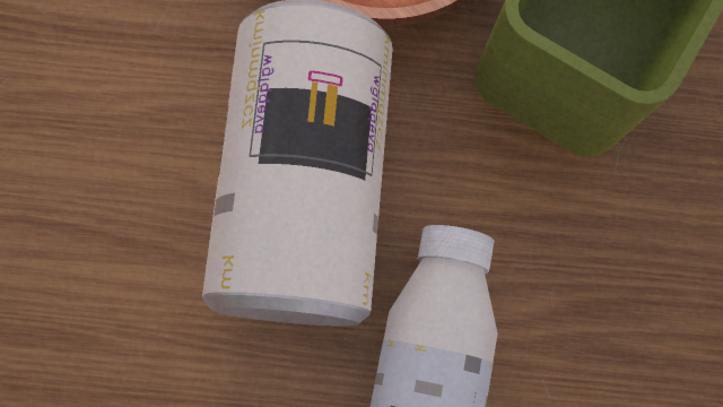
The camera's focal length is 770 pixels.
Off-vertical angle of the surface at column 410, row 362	59°
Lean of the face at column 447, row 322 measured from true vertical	88°
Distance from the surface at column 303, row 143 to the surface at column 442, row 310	8.3 cm
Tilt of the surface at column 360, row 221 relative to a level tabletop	52°
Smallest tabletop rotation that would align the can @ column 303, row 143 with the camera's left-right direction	85°
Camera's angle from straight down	14°
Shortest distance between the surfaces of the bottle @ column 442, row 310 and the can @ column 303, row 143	0.8 cm
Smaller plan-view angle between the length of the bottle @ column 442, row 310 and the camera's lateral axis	78°
